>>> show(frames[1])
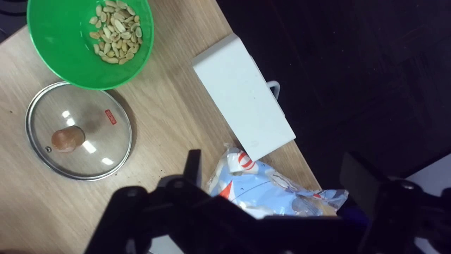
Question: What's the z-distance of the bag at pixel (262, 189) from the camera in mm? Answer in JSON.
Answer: {"estimate_mm": 392}

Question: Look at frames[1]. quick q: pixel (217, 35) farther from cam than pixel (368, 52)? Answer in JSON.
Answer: {"estimate": false}

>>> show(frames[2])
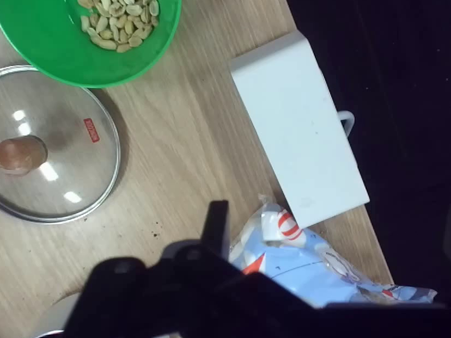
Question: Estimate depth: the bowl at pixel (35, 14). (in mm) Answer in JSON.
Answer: {"estimate_mm": 380}

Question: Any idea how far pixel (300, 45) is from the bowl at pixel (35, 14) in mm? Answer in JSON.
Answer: {"estimate_mm": 240}

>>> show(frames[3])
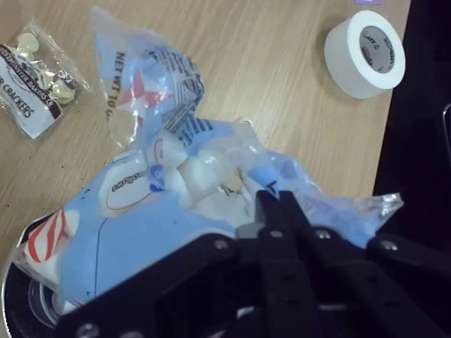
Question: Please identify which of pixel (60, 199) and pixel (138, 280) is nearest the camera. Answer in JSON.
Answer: {"estimate": "pixel (138, 280)"}

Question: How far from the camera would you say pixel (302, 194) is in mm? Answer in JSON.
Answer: {"estimate_mm": 168}

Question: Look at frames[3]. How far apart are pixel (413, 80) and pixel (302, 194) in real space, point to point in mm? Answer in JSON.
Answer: {"estimate_mm": 1994}

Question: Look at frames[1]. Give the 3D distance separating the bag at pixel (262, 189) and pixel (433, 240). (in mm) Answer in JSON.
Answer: {"estimate_mm": 283}

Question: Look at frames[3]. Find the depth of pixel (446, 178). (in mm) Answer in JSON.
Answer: {"estimate_mm": 1623}

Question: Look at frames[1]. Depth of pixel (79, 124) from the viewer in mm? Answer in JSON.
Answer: {"estimate_mm": 426}

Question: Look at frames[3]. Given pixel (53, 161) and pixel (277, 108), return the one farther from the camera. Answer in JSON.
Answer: {"estimate": "pixel (277, 108)"}

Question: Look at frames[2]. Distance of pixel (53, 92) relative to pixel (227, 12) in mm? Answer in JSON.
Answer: {"estimate_mm": 196}

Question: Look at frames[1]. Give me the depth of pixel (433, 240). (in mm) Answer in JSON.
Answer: {"estimate_mm": 115}

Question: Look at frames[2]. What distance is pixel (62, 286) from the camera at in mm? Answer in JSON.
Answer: {"estimate_mm": 495}

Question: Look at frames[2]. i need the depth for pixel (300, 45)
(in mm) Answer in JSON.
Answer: {"estimate_mm": 350}

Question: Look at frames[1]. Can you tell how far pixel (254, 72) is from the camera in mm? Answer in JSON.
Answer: {"estimate_mm": 357}

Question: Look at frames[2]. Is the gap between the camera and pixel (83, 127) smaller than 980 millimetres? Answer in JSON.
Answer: {"estimate": true}

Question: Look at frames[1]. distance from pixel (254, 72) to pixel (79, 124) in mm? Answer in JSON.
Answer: {"estimate_mm": 297}

